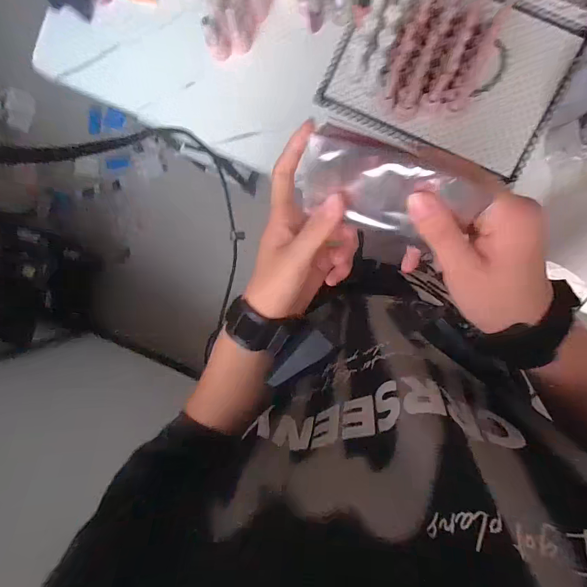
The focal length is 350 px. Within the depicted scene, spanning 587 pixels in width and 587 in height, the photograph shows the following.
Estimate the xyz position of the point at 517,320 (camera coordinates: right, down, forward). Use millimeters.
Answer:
(143, 18, 222)

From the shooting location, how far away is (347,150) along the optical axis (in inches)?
8.08

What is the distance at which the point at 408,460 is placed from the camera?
22.2 cm

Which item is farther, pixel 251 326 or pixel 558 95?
pixel 558 95

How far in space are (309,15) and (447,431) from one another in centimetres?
67.8

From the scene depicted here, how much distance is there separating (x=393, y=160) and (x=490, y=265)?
0.088 metres

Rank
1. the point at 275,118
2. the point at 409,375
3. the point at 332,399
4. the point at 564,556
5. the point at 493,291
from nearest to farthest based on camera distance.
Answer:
the point at 564,556 < the point at 493,291 < the point at 409,375 < the point at 332,399 < the point at 275,118

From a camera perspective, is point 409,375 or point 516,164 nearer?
point 409,375

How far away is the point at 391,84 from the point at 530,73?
0.237 metres

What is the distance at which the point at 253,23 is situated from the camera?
23.95 inches

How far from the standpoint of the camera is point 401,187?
0.696 feet

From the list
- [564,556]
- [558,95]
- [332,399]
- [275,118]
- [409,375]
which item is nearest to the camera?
[564,556]

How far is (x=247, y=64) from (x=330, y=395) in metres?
0.640

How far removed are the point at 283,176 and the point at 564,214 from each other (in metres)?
0.594

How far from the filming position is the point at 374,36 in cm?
53.1

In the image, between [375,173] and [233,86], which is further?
[233,86]

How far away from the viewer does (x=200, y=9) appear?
623 millimetres

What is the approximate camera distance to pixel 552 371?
25.8cm

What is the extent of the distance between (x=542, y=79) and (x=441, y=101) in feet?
0.567

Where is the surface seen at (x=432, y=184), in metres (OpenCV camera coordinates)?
(0.082, -0.064, 0.202)

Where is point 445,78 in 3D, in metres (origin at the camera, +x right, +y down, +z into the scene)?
(0.239, -0.338, 0.543)

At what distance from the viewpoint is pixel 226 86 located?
672 millimetres

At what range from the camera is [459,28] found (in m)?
0.524
